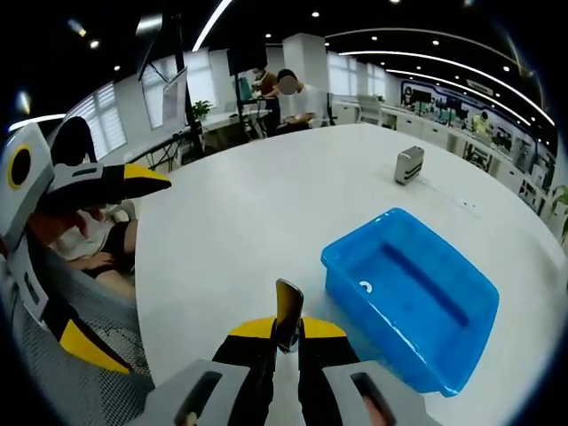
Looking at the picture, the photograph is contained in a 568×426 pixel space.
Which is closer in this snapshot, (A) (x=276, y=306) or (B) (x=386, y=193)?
(A) (x=276, y=306)

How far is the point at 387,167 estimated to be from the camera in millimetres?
406

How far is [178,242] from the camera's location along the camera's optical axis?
0.254 meters

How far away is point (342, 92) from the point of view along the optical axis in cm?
415.1

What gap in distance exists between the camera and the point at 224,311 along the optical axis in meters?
0.169

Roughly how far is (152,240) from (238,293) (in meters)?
0.200

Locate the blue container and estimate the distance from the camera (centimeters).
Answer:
(417,294), 15.7 centimeters

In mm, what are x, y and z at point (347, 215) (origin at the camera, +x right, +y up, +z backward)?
(92, 16, -273)

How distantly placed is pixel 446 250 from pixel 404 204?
0.538 feet

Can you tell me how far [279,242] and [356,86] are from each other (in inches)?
239.10

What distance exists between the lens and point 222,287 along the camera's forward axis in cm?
19.1

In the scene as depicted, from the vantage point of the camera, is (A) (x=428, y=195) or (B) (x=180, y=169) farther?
(B) (x=180, y=169)

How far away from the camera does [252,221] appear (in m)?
0.277

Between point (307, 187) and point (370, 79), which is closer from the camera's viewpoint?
point (307, 187)

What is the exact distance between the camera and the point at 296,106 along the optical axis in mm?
1741

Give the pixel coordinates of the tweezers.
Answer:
(286, 311)

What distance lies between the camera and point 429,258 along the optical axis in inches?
6.33

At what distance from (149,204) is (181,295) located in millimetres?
307

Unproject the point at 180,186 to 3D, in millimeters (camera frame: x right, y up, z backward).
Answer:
(-267, 99, -413)
